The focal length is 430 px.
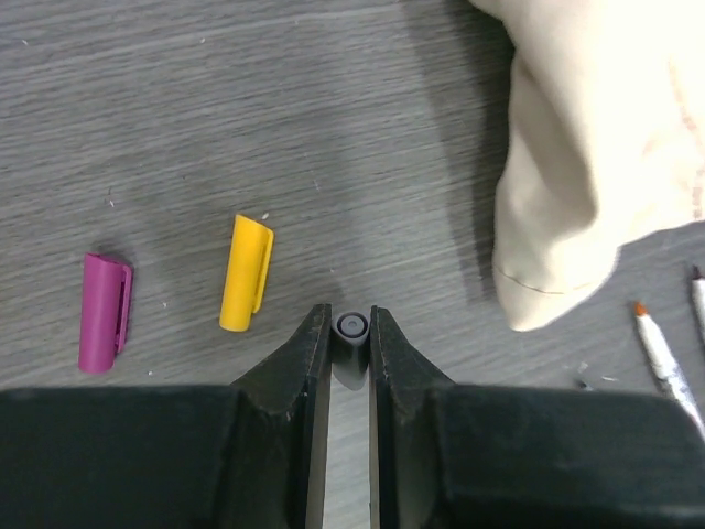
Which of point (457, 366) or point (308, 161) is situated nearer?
point (308, 161)

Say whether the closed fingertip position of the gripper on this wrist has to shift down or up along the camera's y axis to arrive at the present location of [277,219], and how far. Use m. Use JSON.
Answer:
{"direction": "up", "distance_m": 0.035}

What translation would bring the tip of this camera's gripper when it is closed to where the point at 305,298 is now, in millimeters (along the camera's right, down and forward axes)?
(-16, -4, 22)

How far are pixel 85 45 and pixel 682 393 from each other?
0.972ft

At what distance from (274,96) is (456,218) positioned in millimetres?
86

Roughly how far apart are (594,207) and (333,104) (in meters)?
0.097

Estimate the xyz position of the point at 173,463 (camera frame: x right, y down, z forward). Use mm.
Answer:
(-13, 14, 31)

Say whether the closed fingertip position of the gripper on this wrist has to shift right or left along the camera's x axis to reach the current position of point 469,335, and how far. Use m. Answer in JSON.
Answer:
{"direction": "right", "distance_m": 0.054}

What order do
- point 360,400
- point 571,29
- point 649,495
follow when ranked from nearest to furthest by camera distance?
point 649,495, point 571,29, point 360,400

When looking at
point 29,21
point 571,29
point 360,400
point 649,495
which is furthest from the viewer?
point 360,400

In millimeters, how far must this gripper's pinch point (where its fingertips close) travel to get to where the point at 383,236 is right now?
41

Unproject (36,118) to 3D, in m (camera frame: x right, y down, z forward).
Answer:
(-0.105, -0.049, 0.142)

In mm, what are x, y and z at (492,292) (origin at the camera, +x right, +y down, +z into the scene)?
(61, 12, 189)

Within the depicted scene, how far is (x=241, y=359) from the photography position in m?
0.170

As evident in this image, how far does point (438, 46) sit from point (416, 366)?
0.132 m

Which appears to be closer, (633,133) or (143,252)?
(633,133)

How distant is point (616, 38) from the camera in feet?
0.380

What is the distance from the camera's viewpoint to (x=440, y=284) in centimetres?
18.3

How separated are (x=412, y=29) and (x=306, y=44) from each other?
0.041 metres

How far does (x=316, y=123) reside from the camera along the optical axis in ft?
0.531

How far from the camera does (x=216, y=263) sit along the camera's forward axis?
0.533ft

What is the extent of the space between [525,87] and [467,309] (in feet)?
0.297

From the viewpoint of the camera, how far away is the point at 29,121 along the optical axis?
14.2cm

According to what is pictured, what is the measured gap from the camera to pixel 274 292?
0.169m

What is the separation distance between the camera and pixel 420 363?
3.72 inches

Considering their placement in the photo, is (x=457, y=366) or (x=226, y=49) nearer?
(x=226, y=49)

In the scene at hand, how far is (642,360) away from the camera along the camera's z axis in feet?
0.702
